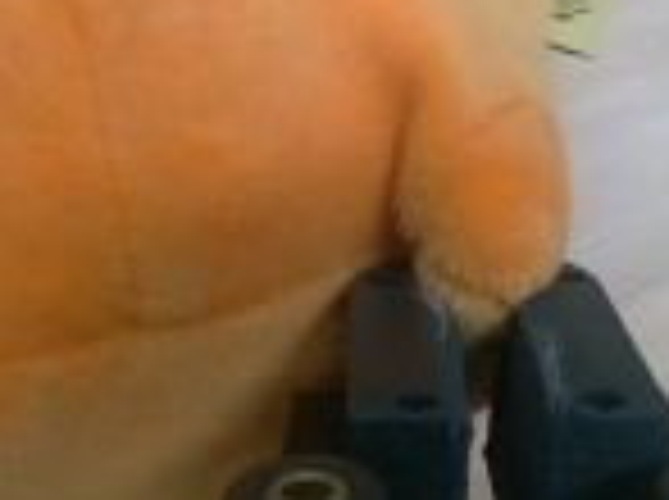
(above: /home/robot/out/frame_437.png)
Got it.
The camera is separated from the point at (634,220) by 175 mm.
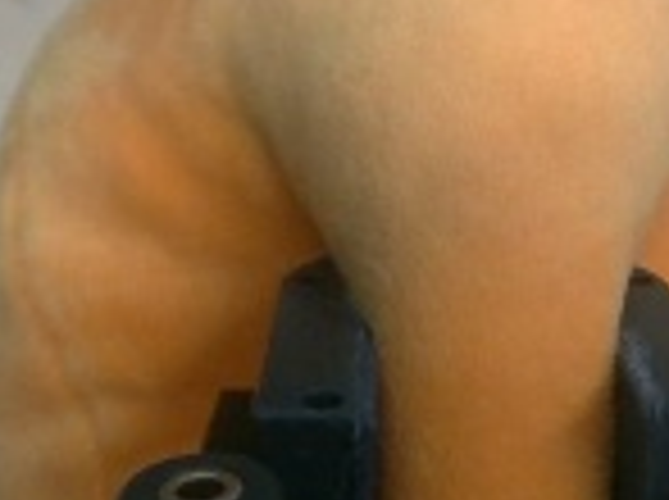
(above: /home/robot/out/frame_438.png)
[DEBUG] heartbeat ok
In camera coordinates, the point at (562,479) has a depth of 84 mm.
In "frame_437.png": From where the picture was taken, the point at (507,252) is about 99 mm away.
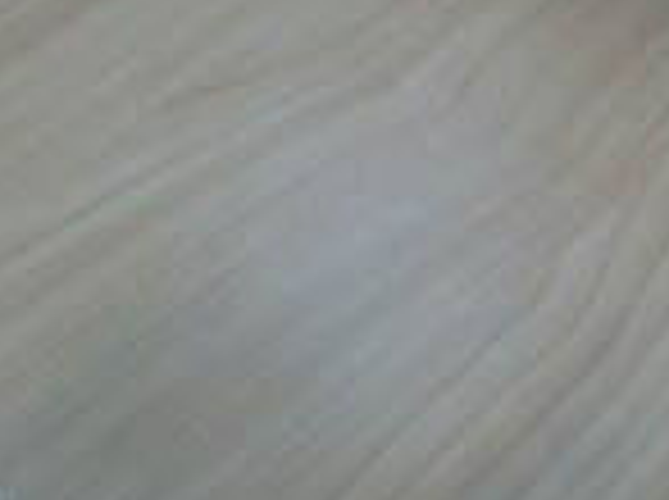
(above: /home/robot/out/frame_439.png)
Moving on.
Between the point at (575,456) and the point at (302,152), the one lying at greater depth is the point at (302,152).
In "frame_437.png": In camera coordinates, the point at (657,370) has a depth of 162 mm.
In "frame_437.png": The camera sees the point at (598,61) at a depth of 192 mm.
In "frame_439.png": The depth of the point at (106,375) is 206 mm.
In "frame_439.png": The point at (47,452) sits 196 mm from the camera.
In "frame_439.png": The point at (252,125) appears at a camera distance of 243 mm.
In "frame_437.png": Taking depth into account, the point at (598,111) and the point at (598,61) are 12 mm apart.
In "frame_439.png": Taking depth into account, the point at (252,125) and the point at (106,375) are 73 mm apart.
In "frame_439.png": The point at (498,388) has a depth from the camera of 206 mm.
